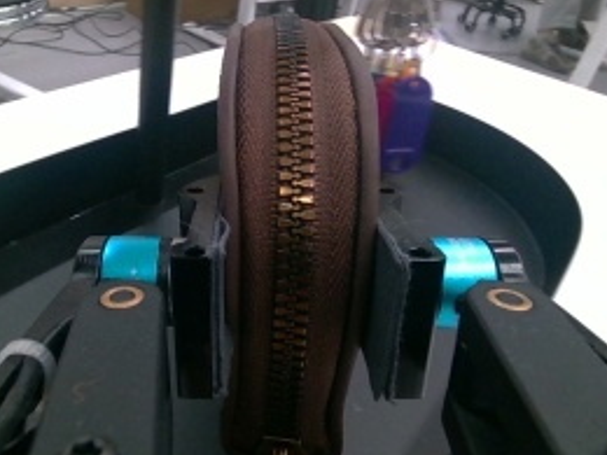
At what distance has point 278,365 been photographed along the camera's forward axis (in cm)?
9.0

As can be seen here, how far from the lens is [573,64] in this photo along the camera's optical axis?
8.588 ft

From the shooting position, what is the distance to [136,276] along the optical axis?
3.33 inches

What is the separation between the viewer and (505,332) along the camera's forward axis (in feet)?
0.225

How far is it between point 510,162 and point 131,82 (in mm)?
236

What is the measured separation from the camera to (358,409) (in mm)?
152

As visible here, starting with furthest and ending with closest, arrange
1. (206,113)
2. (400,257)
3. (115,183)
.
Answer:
(206,113)
(115,183)
(400,257)

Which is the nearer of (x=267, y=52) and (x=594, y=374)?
(x=594, y=374)

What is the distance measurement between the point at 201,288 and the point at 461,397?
4.2 cm

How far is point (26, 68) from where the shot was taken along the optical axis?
1694 millimetres

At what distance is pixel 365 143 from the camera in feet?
0.290

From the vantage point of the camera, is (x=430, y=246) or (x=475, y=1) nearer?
(x=430, y=246)

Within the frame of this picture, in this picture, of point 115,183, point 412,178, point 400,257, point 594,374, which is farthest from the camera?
point 412,178

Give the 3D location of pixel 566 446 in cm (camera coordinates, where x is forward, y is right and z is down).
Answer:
(5.1, 2.5, 2.1)

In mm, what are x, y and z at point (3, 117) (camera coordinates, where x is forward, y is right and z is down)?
(267, -170, -62)

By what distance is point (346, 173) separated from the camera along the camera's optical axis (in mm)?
87

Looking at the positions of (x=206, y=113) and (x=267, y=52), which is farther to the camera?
(x=206, y=113)

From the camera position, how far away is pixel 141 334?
0.205 feet

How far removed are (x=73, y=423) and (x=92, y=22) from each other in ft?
8.280

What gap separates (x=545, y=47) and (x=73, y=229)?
3.098 meters

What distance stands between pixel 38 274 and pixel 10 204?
0.026m

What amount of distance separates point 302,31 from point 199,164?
0.147 meters

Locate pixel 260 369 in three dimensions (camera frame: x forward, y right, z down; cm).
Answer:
(9.0, -0.8, 2.5)
